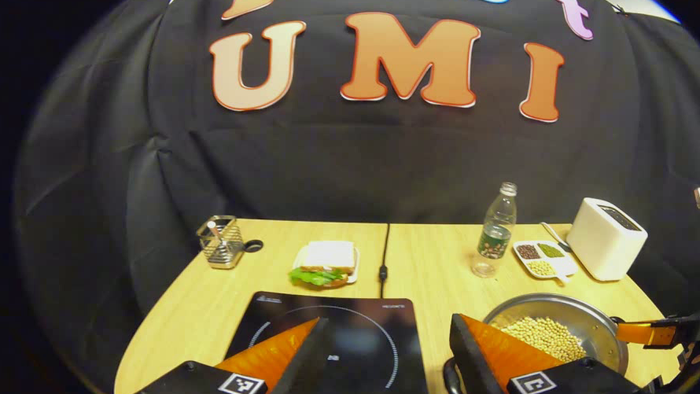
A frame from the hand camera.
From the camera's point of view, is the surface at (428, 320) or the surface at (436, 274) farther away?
the surface at (436, 274)
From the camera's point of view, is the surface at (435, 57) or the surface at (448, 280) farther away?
the surface at (435, 57)
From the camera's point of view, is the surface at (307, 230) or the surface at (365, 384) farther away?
the surface at (307, 230)
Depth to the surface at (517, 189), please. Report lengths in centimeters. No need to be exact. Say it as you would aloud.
sixty-five centimetres
